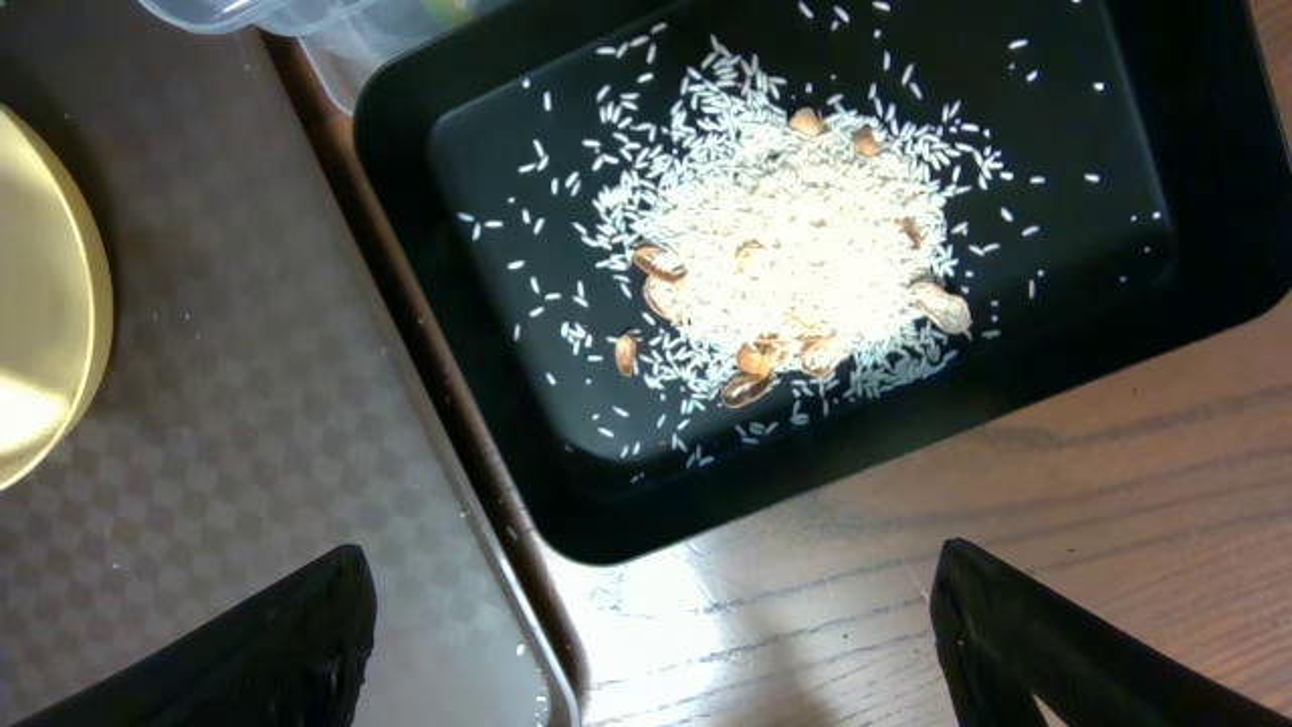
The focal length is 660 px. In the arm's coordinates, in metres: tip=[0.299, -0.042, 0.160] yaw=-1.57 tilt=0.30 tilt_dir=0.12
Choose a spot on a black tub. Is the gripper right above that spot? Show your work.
Black tub: at (1155, 261)
Spot straight below the gripper: (657, 391)
Error right in the picture ≈ 0.189 m
Error up in the picture ≈ 0.054 m
Picture right, in the arm's axes = (cos(yaw), sin(yaw)) = (cos(-1.57), sin(-1.57)) = (0.001, -1.000)
Picture up, in the arm's axes = (-sin(yaw), cos(yaw)) = (1.000, 0.001)
Move = error right * picture right + error up * picture up = 0.189 * (0.001, -1.000) + 0.054 * (1.000, 0.001) = (0.054, -0.189) m
Goal = tip + move = (0.299, -0.042) + (0.054, -0.189) = (0.353, -0.231) m
Length of the move = sqrt(0.054^2 + (-0.189)^2) = 0.197 m
Lined up (within 0.02 m)? 0.197 >= 0.02, so no
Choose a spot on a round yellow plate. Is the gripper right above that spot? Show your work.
Round yellow plate: at (55, 283)
Spot straight below the gripper: (657, 391)
Error right in the picture ≈ -0.248 m
Error up in the picture ≈ 0.041 m
Picture right, in the arm's axes = (cos(yaw), sin(yaw)) = (cos(-1.57), sin(-1.57)) = (0.001, -1.000)
Picture up, in the arm's axes = (-sin(yaw), cos(yaw)) = (1.000, 0.001)
Move = error right * picture right + error up * picture up = -0.248 * (0.001, -1.000) + 0.041 * (1.000, 0.001) = (0.041, 0.248) m
Goal = tip + move = (0.299, -0.042) + (0.041, 0.248) = (0.340, 0.206) m
Length of the move = sqrt(0.041^2 + 0.248^2) = 0.251 m
Lined up (within 0.02 m)? 0.251 >= 0.02, so no
